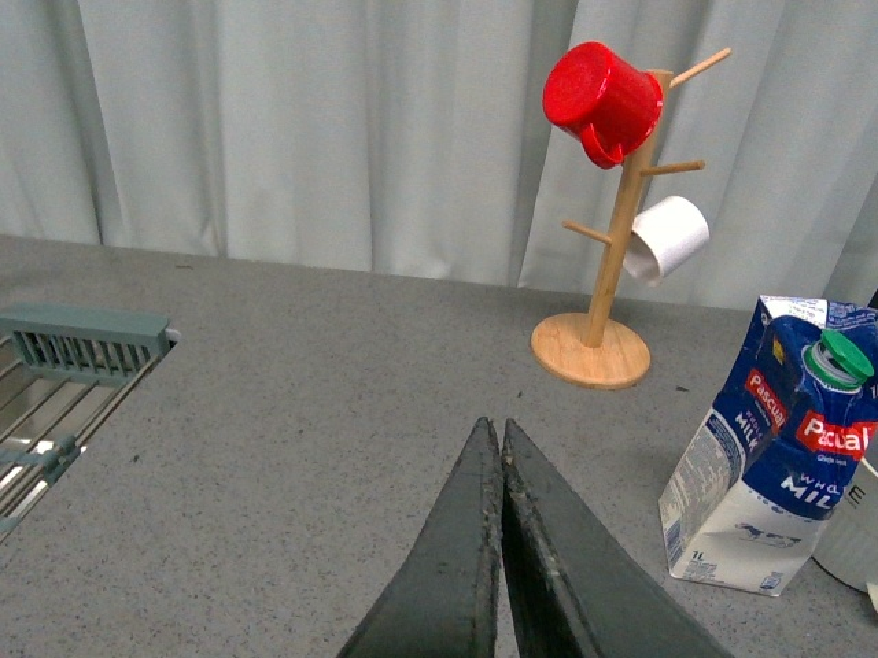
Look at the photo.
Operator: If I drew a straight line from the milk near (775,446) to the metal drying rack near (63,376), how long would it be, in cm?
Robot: 69
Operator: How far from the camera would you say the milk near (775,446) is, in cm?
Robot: 30
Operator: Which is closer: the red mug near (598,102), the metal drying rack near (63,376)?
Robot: red mug
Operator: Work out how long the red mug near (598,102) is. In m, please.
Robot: 0.09
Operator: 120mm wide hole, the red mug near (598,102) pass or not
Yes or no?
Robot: yes
